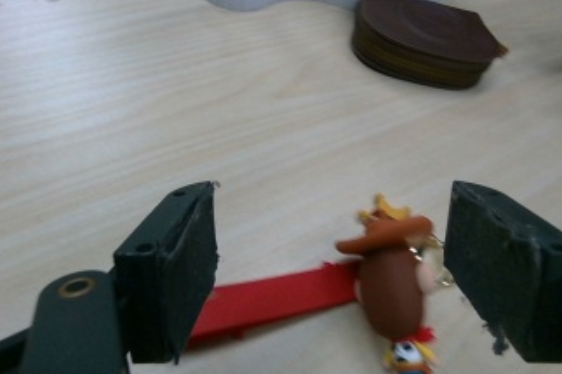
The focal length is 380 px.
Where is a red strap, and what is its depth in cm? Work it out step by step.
Position in the image: (281, 298)
Edges: (267, 279), (276, 320)
Span in pixels = √((276 − 267)² + (320 − 279)²) = 42 px
Physical span ≈ 1.6 cm
Distance = focal length × physical span ÷ span in pixels = 380 × 1.6 ÷ 42 = 14.5 cm
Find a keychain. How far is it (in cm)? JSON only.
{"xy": [394, 287], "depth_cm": 13.6}
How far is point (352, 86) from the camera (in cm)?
26.1
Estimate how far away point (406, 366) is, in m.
0.132
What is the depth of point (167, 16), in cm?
27.5
